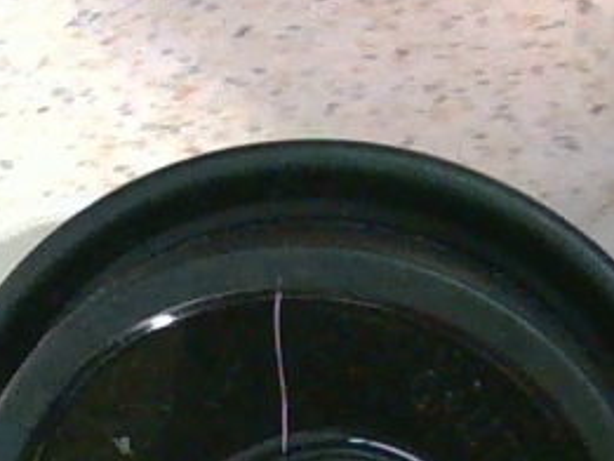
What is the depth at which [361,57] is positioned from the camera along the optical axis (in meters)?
0.274

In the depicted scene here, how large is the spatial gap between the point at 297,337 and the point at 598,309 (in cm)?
3.3

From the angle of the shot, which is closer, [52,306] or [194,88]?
[52,306]

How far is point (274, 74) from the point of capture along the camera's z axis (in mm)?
277

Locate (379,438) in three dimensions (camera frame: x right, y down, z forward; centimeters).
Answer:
(0.7, 1.9, 8.3)

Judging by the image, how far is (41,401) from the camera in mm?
83

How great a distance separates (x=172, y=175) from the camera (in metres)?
0.094

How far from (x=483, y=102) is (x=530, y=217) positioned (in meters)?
0.180

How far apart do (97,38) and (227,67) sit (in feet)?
0.136

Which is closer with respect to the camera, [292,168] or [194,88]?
[292,168]

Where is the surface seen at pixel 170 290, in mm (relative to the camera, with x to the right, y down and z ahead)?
(-12, 5, 82)

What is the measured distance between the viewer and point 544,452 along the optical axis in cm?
8.2

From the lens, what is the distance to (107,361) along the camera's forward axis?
0.084m

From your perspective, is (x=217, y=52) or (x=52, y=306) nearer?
(x=52, y=306)

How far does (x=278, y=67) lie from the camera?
0.277m

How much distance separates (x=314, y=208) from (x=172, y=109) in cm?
19.5

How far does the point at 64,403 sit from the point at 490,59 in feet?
0.682

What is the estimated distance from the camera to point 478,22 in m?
0.270

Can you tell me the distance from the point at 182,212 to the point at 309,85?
0.606 ft

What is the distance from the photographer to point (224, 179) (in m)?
0.094

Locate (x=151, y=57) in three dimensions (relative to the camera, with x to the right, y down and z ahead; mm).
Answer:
(-46, -51, 284)
